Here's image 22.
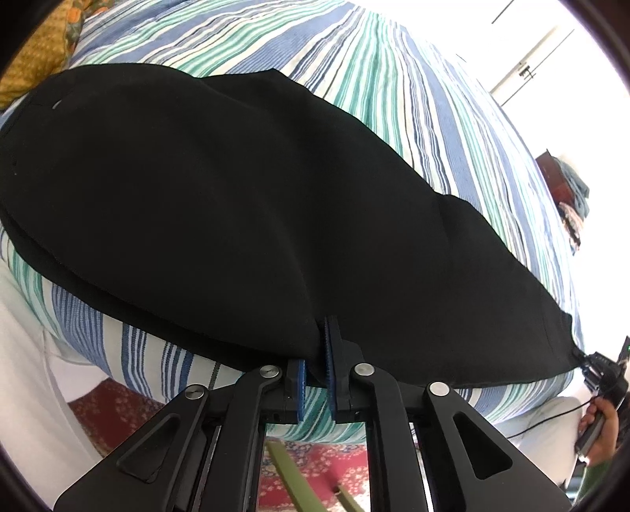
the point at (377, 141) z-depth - 204 mm
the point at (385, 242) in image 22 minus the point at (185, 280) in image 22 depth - 77 mm
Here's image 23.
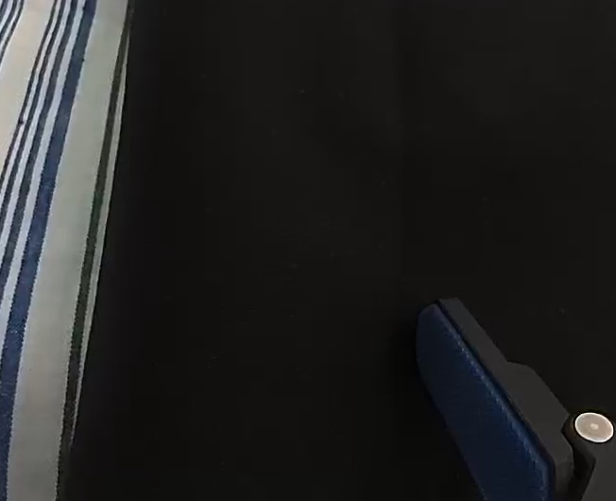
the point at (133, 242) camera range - 123 mm
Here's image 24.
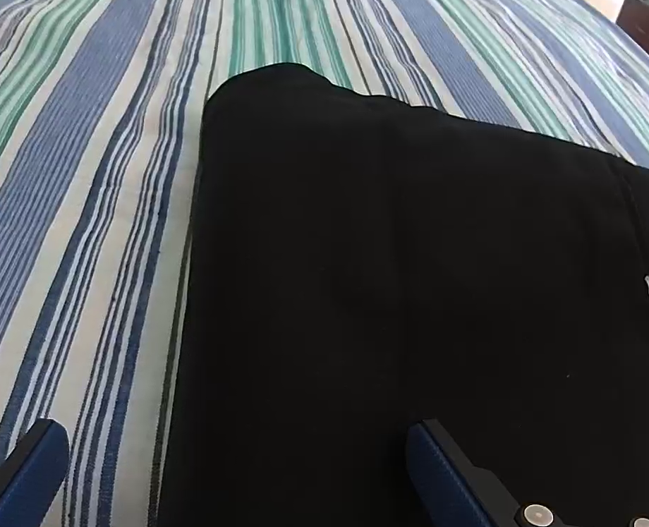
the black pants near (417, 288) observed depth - 142 mm
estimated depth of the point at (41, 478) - 85 mm
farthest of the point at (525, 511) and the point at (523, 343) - the point at (523, 343)
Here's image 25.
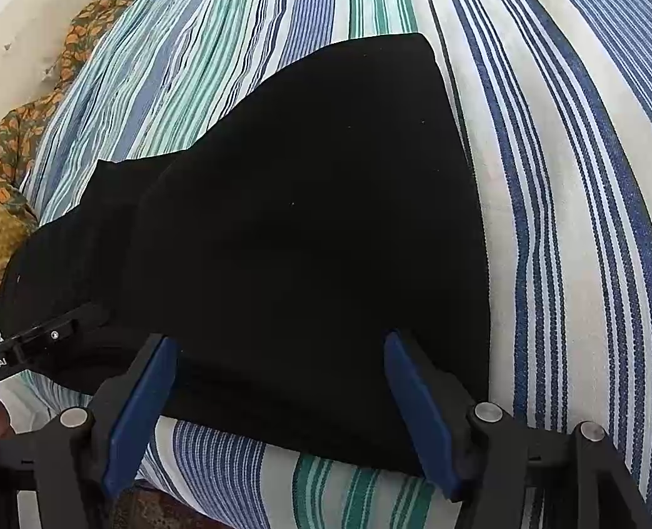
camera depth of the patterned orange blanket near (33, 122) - 729 mm
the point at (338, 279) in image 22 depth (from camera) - 148 mm
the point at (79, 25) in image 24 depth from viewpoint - 338 mm
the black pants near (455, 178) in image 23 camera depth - 138 mm
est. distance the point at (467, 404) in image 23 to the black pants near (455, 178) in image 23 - 59 mm
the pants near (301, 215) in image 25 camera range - 148 mm
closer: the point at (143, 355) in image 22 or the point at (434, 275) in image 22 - the point at (143, 355) in image 22
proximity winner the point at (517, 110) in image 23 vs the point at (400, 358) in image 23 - the point at (400, 358) in image 23
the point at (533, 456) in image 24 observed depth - 117 mm
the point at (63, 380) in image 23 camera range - 136 mm
